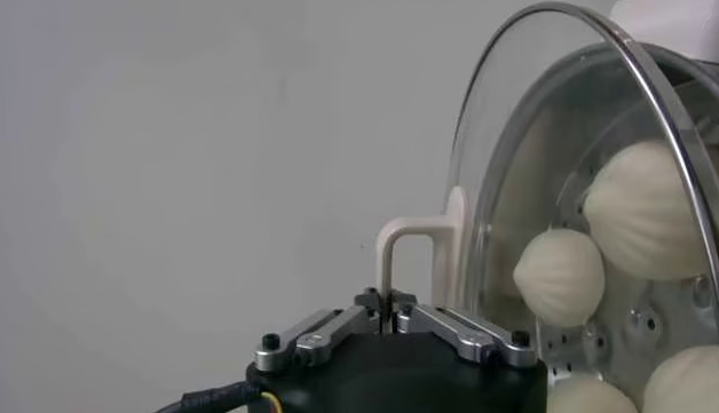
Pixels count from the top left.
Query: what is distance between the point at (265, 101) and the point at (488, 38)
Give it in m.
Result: 0.319m.
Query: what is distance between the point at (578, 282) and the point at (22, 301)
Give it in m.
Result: 0.781m.
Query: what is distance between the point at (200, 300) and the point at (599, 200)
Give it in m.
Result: 0.561m.
